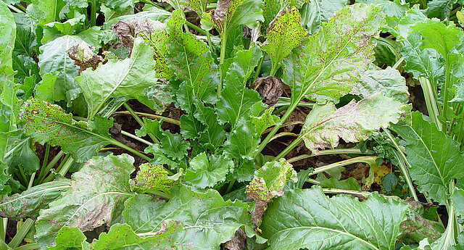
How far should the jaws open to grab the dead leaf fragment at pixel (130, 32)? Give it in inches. 2 inches
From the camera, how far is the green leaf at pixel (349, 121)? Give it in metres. 1.04 metres
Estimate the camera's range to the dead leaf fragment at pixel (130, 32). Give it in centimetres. 114 centimetres
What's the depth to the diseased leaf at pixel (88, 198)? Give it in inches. 39 inches
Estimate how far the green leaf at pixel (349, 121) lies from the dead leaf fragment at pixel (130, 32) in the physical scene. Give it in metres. 0.45 metres
